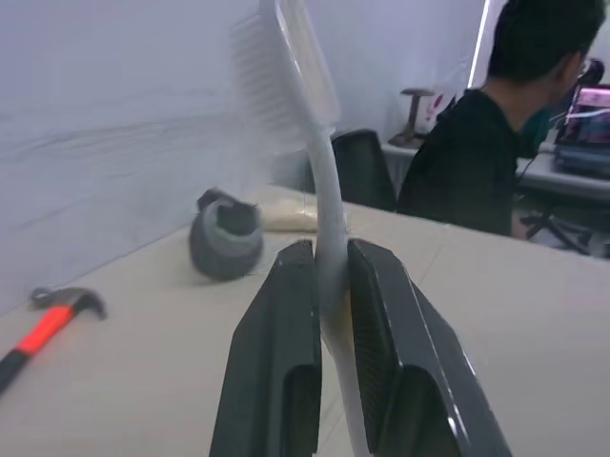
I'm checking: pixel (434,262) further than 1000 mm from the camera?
no
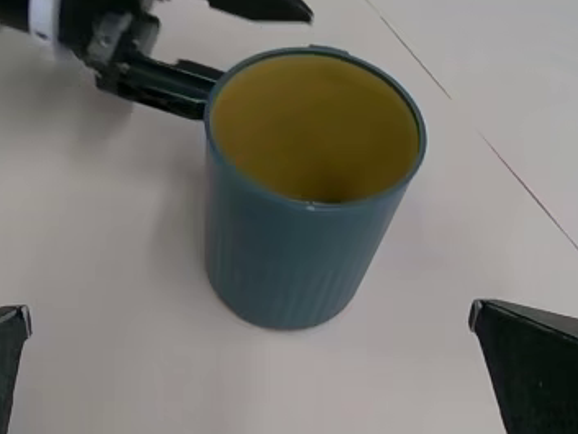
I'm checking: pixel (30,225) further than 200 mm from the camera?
yes
